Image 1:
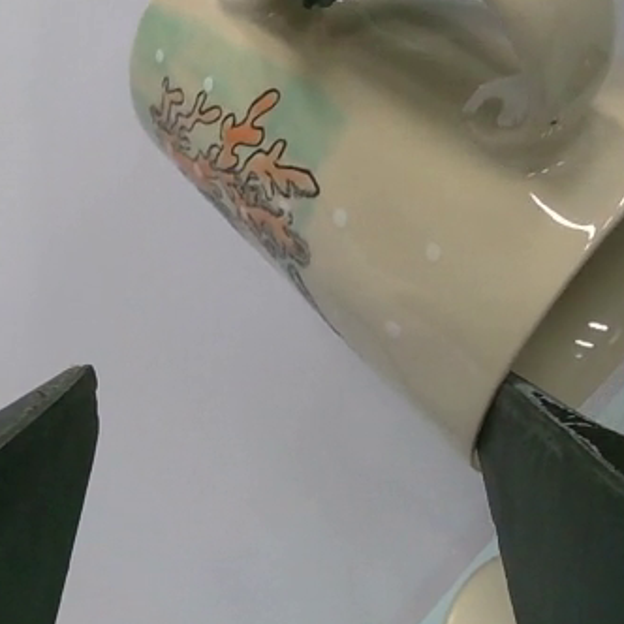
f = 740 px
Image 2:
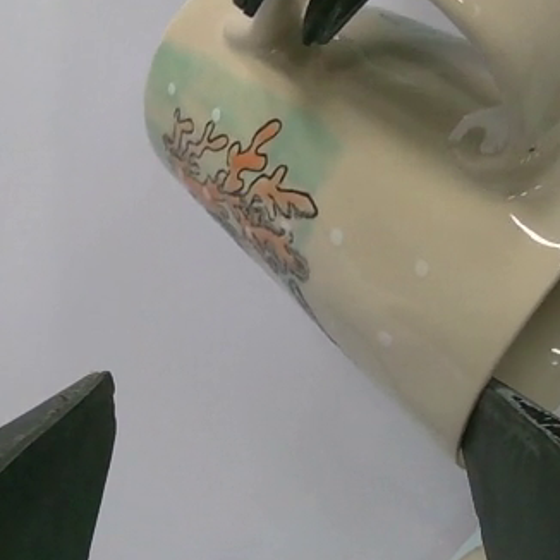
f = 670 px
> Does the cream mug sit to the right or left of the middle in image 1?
right
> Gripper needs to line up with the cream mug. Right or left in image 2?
right
